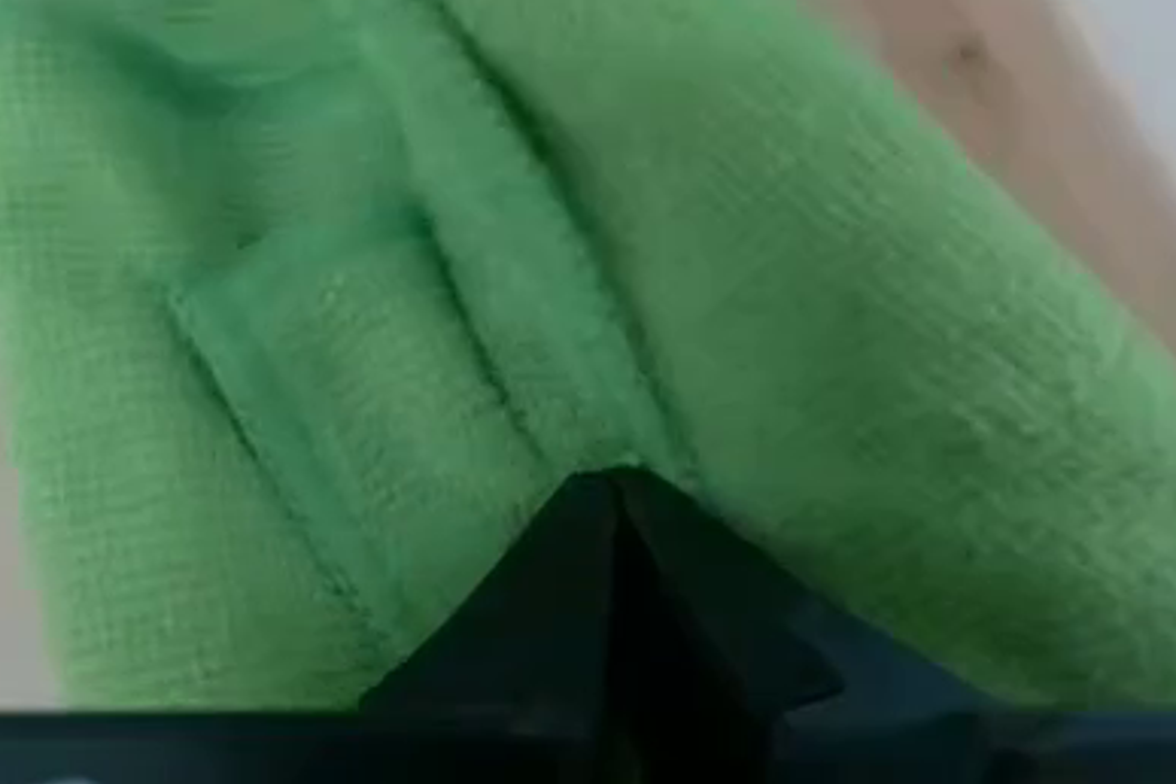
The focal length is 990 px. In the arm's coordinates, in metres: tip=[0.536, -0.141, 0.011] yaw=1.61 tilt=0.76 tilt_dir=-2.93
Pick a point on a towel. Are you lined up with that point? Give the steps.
Towel: at (536, 271)
Where the gripper would land, going straight down: (607, 527)
Error right in the image ≈ -0.006 m
Error up in the image ≈ 0.026 m
Image right, in the arm's axes = (cos(yaw), sin(yaw)) = (cos(1.61), sin(1.61)) = (-0.039, 0.999)
Image up, in the arm's axes = (-sin(yaw), cos(yaw)) = (-0.999, -0.039)
Move = error right × image right + error up × image up = -0.006 × (-0.039, 0.999) + 0.026 × (-0.999, -0.039) = (-0.026, -0.007) m
Target = tip + move = (0.536, -0.141) + (-0.026, -0.007) = (0.510, -0.148) m
Length of the move = √((-0.026)² + (-0.007)²) = 0.027 m
Lined up (within 0.02 m)? 0.027 ≥ 0.02, so no
